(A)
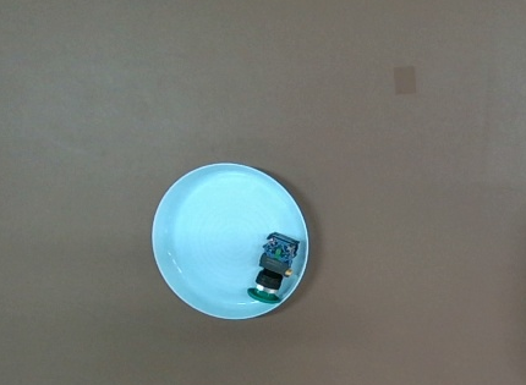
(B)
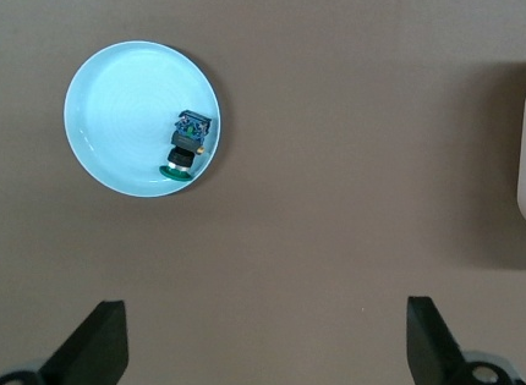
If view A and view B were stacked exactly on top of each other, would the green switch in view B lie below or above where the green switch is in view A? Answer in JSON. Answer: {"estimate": "above"}
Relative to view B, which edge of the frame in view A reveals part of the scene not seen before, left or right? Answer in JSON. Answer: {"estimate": "left"}
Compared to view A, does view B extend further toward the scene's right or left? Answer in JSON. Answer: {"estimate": "right"}
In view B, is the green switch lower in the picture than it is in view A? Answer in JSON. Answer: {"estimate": "no"}
